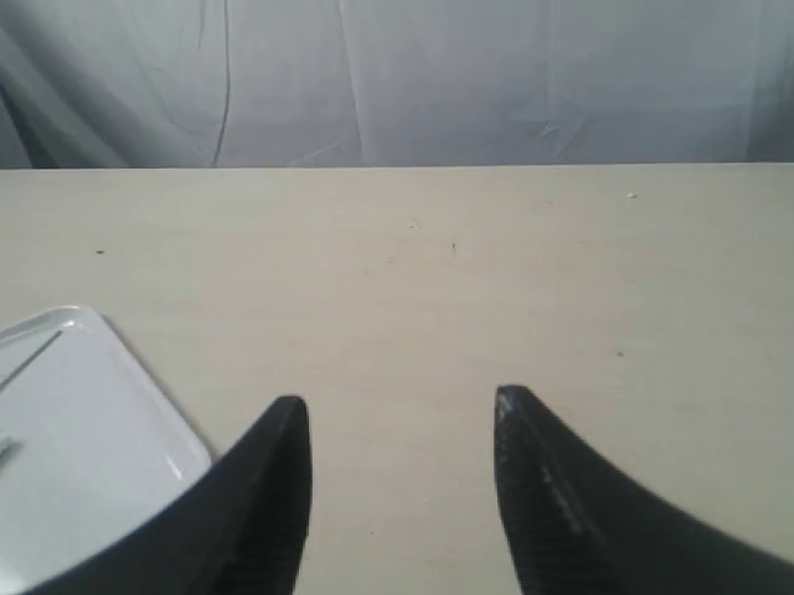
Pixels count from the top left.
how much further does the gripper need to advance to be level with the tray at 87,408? 0.236 m
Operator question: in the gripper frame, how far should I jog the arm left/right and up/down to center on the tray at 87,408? left 0.193 m / down 0.143 m
